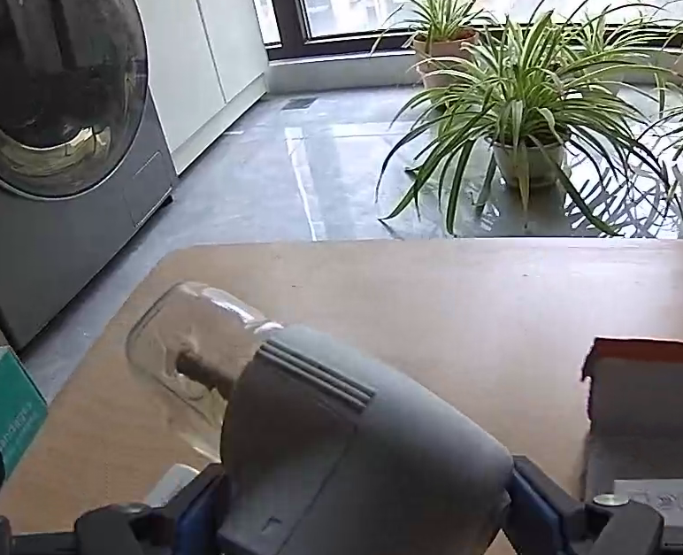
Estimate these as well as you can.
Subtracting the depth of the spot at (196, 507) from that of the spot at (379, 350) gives 0.251 m.
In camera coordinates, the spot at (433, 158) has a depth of 1.133 m.
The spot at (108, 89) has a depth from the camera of 1.161 m.
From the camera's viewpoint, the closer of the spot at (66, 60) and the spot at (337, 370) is the spot at (337, 370).
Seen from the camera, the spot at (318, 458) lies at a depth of 0.107 m.
